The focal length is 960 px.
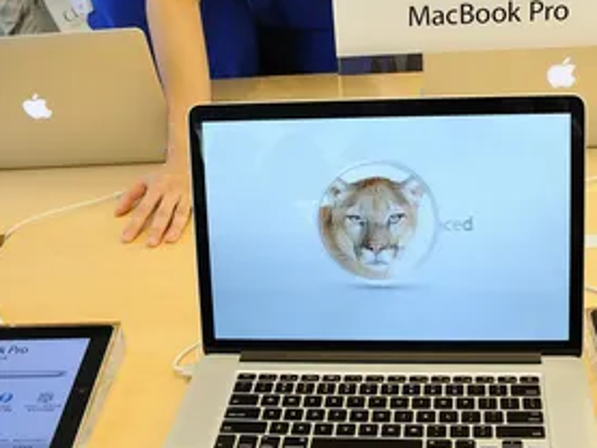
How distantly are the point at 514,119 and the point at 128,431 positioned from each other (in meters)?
0.51

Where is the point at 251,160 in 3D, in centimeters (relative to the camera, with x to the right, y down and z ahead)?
(-5, -7, 101)

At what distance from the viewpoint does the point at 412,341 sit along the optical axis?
1.00 metres

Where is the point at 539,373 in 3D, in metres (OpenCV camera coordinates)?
(0.24, 0.15, 0.96)

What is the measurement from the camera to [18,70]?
4.94ft

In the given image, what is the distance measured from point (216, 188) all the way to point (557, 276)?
0.36m

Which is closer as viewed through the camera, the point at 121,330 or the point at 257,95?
the point at 121,330

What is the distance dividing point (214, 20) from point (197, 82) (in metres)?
0.36

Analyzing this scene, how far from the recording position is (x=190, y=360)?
109 cm

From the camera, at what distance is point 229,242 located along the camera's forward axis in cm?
101

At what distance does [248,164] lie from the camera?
1010 millimetres

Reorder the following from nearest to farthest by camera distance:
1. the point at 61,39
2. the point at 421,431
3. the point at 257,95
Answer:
the point at 421,431, the point at 61,39, the point at 257,95

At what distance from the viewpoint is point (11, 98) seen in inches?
61.1

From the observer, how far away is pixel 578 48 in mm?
1261

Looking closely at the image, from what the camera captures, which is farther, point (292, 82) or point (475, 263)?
point (292, 82)

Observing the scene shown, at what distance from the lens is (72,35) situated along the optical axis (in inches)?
57.3

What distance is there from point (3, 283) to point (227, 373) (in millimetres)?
460

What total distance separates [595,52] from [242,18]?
0.86m

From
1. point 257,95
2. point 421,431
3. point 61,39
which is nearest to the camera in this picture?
point 421,431

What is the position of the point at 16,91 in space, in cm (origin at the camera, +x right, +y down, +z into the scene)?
(-44, -21, 154)

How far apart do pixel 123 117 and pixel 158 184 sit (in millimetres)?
171

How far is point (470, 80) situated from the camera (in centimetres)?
128

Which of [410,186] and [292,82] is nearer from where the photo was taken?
[410,186]
